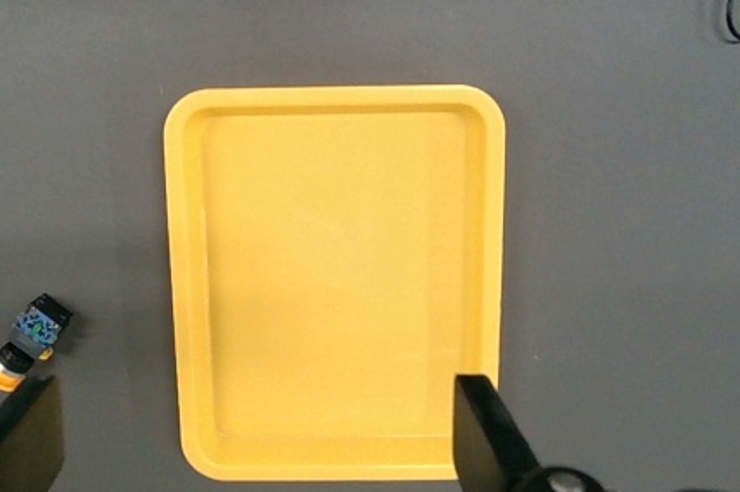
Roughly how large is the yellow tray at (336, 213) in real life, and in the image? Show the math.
Actual span ≈ 32.9 cm
Edges: (334, 88), (334, 479)
Span in the image = 479 - 88 = 391 px
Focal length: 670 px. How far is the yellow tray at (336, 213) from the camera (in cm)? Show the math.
Depth = focal length · actual span / span in the image = 670 · 32.9 / 391 = 56.4 cm
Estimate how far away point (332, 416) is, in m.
0.584
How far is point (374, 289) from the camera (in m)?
0.565
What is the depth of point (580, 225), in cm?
55.2
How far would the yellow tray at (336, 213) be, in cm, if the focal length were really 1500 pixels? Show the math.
Depth = focal length · actual span / span in the image = 1500 · 32.9 / 391 = 126.2 cm
